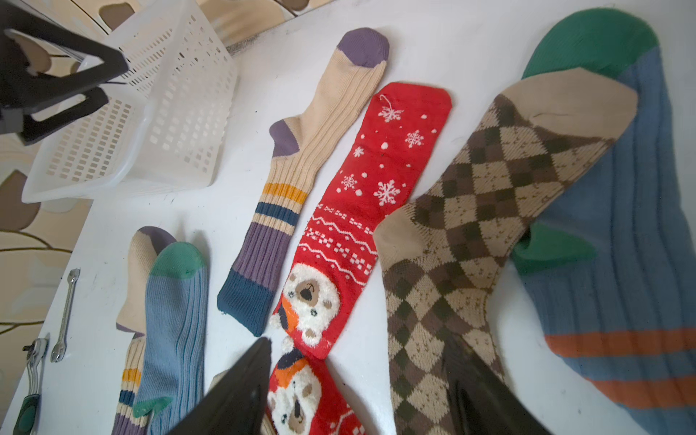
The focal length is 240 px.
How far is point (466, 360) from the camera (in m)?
0.080
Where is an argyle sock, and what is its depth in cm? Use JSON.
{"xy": [490, 181], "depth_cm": 17.3}
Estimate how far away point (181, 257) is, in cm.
30.4
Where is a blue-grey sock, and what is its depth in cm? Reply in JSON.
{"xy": [621, 226], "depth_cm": 13.6}
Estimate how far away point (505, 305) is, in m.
0.160
